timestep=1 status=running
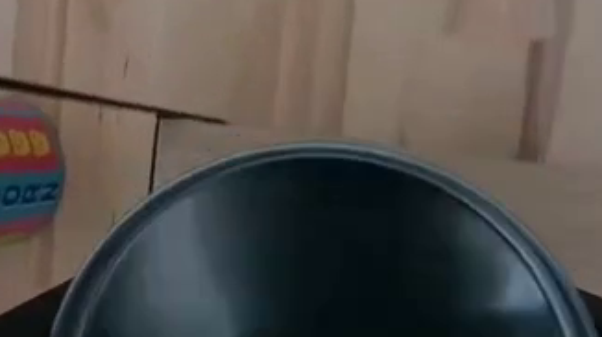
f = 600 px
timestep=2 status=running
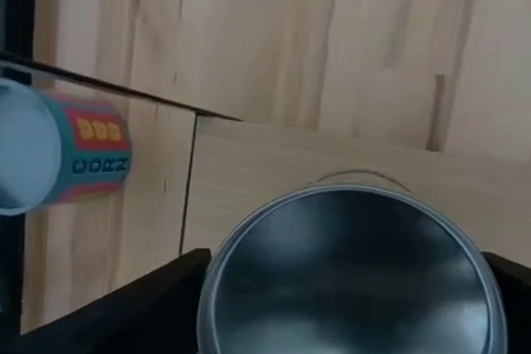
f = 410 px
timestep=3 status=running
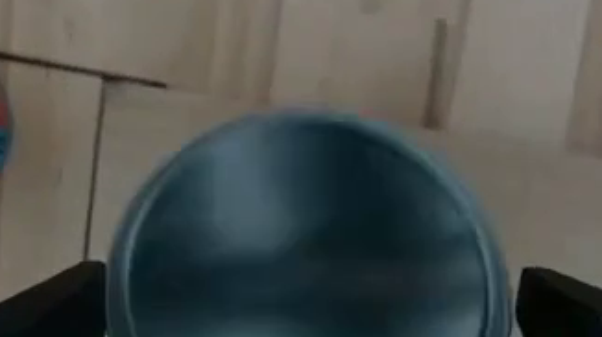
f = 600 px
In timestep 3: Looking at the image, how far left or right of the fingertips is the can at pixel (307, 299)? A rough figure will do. Left 5mm
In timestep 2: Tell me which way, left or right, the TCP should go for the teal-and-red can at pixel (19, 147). Left
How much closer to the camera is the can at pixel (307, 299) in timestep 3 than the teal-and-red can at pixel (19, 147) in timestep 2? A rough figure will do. 103mm
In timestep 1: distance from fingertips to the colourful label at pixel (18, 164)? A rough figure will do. About 149mm
